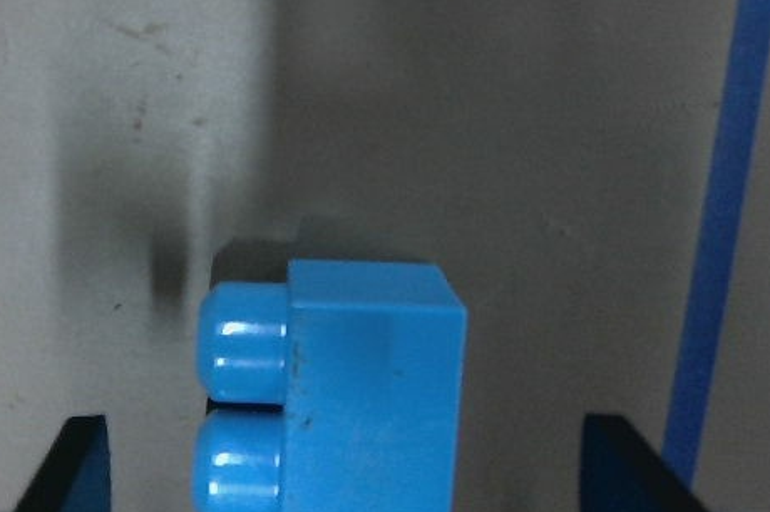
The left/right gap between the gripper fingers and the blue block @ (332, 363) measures 0.004 m left.
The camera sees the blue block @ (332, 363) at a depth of 0.165 m.
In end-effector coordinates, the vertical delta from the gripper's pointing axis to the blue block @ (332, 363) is 0.011 m up.
